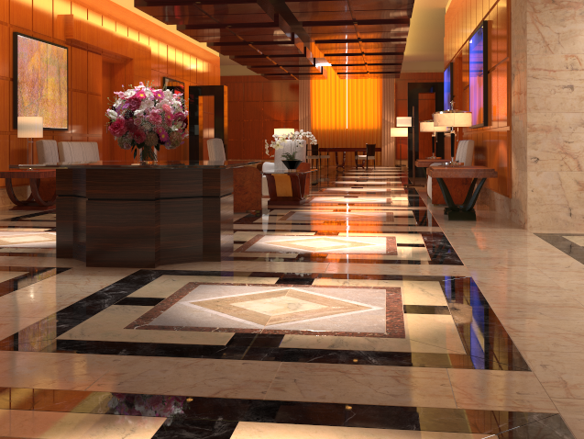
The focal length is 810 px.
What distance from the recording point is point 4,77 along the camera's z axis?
11623 mm

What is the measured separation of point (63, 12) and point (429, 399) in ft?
40.5

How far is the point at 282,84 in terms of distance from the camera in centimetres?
3320

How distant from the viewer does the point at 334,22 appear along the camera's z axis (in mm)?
16231

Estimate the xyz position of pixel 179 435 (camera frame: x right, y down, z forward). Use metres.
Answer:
(-0.35, 0.66, 2.55)

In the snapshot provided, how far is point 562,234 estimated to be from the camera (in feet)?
26.5

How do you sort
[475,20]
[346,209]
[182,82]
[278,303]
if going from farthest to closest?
[182,82] → [475,20] → [346,209] → [278,303]

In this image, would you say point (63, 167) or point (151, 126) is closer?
point (63, 167)

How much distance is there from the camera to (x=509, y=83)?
939 cm

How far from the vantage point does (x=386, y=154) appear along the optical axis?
32834 millimetres

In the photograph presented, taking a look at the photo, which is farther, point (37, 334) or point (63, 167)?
point (63, 167)

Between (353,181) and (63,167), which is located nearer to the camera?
(63,167)

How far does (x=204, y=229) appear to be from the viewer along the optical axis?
6.19 meters

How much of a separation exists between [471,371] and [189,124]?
762 inches

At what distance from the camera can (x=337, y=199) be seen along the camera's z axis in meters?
13.0

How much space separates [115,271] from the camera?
5719mm

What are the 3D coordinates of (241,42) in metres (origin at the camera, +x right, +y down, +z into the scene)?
(-1.22, -4.27, 19.36)

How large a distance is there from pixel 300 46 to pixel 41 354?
58.2ft

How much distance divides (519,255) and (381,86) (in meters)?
26.8

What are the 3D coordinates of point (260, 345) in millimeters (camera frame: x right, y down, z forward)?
(-140, 553, 3657)

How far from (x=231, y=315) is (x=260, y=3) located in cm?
1057

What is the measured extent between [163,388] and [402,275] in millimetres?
2868

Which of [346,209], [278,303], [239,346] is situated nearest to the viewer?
[239,346]
